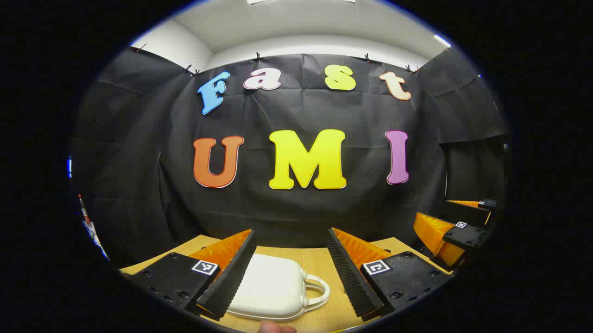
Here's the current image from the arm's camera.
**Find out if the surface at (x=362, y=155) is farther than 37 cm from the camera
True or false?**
True.

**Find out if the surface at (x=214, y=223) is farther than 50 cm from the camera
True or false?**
True.

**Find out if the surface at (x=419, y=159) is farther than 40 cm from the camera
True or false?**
True.

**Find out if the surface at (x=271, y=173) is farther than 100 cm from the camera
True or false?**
False.

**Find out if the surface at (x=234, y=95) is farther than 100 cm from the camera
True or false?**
False.

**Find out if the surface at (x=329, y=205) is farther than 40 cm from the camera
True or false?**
True.

